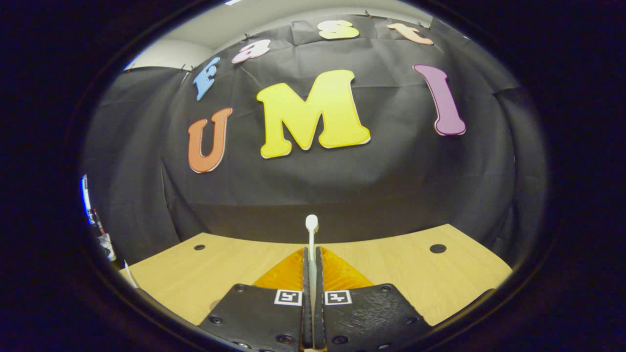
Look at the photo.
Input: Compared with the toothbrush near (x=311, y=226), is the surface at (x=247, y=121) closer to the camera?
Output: No.
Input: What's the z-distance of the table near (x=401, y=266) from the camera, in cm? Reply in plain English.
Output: The camera is separated from the table near (x=401, y=266) by 29.6 cm.
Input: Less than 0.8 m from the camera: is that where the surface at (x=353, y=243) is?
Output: Yes.
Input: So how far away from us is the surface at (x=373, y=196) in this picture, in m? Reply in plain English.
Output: The z-distance from the camera to the surface at (x=373, y=196) is 0.425 m.
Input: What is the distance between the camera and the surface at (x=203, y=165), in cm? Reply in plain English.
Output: The distance from the camera to the surface at (x=203, y=165) is 54.9 cm.
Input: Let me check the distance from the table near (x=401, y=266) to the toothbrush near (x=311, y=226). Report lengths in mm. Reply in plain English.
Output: The table near (x=401, y=266) and the toothbrush near (x=311, y=226) sit about 316 mm from each other.
